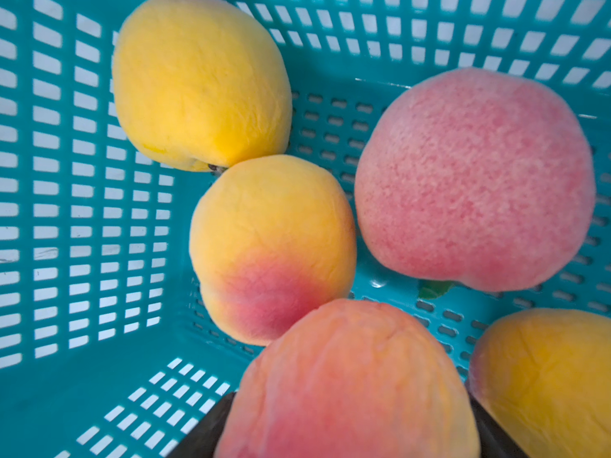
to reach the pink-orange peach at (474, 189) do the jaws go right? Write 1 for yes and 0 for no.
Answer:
1
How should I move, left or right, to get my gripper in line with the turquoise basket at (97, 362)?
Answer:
left
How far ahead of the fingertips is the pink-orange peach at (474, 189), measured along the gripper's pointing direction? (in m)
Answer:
Still 0.016 metres.
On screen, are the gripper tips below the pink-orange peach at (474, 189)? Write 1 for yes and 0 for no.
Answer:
1.
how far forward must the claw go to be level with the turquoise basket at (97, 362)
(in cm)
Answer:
Roughly 6.4 centimetres ahead of the tips.
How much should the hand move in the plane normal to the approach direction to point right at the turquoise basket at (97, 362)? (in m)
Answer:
To center the turquoise basket at (97, 362) on the tool axis, the gripper moves 0.159 metres to the left and 0.051 metres down.
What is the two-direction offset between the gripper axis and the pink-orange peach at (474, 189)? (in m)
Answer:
You'd move 0.036 metres to the right and 0.066 metres up.
